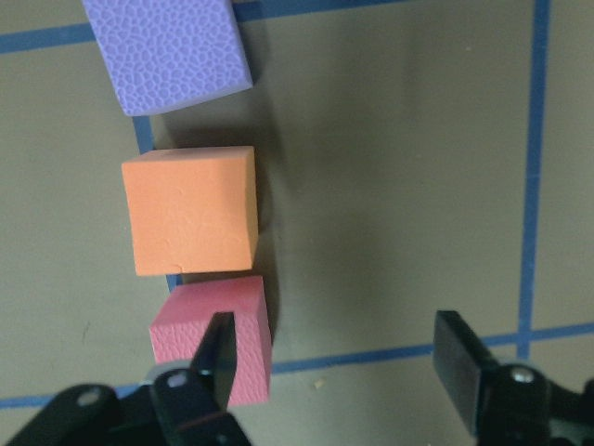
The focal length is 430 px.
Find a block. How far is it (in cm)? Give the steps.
Pixel: (174, 55)
Opposite edges: (105, 61), (237, 26)
Size in pixels = √((237 - 105)² + (61 - 26)²) = 137 px
True size ≈ 6.0 cm
Distance = focal length × true size / size in pixels = 430 × 6.0 / 137 = 18.8 cm
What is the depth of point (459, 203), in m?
0.28
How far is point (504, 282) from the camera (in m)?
0.30
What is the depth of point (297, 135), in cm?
26.6
